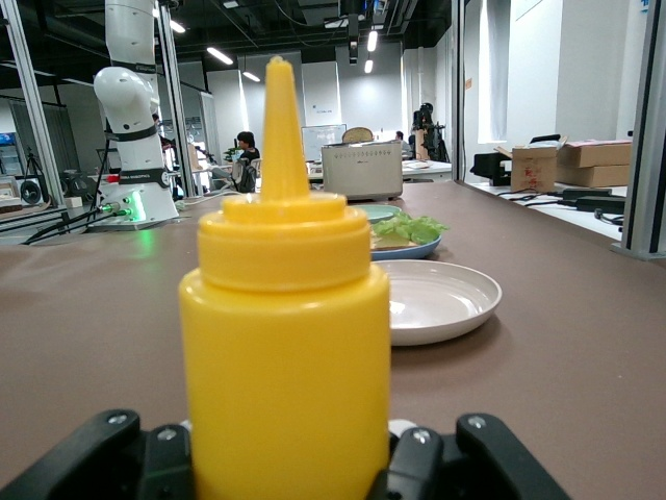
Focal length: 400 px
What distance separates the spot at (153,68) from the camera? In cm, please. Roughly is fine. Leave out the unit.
105
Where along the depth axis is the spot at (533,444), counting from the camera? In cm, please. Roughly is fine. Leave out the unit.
22
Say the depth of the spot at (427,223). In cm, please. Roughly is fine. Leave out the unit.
65
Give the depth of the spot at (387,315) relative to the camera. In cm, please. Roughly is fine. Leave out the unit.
9
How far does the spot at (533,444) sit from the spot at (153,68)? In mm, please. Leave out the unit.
1168
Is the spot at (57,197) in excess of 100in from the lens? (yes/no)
no
